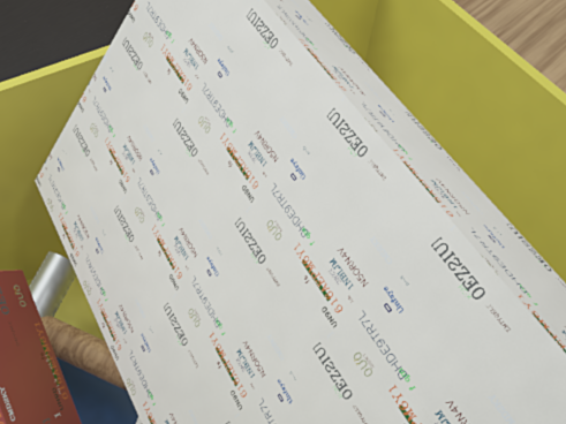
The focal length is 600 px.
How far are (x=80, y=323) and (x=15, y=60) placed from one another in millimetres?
1562

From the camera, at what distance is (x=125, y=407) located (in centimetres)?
46.4

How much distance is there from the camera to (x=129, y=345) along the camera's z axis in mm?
328

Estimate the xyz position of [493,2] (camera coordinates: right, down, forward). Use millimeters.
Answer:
(273, -274, 808)

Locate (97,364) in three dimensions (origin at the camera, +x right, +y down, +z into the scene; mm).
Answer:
(-132, 109, 413)

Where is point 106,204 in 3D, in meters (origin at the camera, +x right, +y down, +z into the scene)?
(-0.104, -0.004, 0.343)

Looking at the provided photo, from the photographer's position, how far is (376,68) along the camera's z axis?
0.549 metres

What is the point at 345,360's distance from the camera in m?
0.241

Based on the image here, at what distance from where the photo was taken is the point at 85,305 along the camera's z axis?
523 mm

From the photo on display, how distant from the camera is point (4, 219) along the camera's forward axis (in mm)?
459

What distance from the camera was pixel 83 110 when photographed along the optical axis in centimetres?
36.0

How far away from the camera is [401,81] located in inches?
20.63

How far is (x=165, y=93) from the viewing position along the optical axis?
311 millimetres
